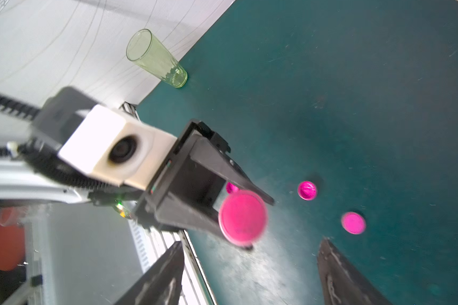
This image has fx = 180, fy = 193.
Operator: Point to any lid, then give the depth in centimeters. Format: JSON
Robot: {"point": [243, 217], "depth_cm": 12}
